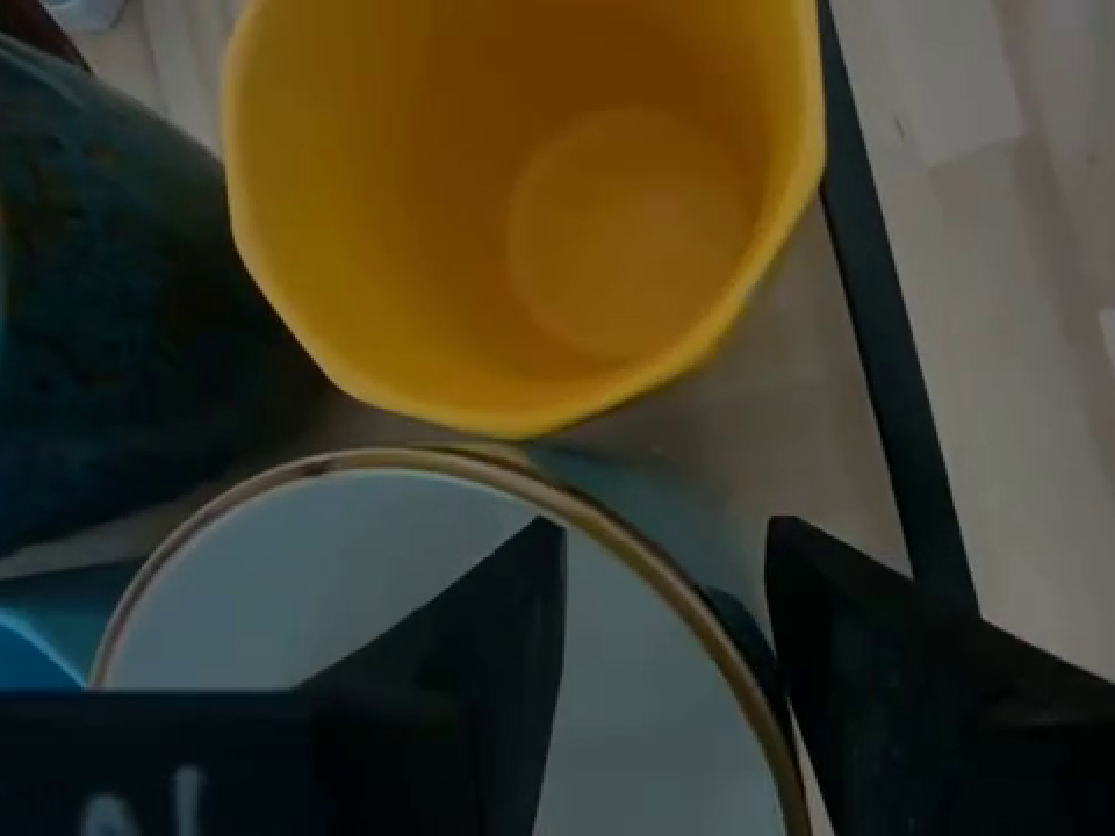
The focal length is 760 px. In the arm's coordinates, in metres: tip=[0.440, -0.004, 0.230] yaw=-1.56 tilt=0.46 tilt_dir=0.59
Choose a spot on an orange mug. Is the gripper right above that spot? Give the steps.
Orange mug: at (535, 189)
Spot straight below the gripper: (740, 510)
Offset right in the picture ≈ -0.051 m
Offset up in the picture ≈ 0.084 m
Picture right, in the arm's axes = (cos(yaw), sin(yaw)) = (cos(-1.56), sin(-1.56)) = (0.011, -1.000)
Picture up, in the arm's axes = (-sin(yaw), cos(yaw)) = (1.000, 0.011)
Move = offset right × picture right + offset up × picture up = -0.051 × (0.011, -1.000) + 0.084 × (1.000, 0.011) = (0.083, 0.052) m
New position = tip + move = (0.440, -0.004) + (0.083, 0.052) = (0.523, 0.048) m
Distance to move = √(0.083² + 0.052²) = 0.098 m
Lined up (within 0.02 m)? 0.098 ≥ 0.02, so no
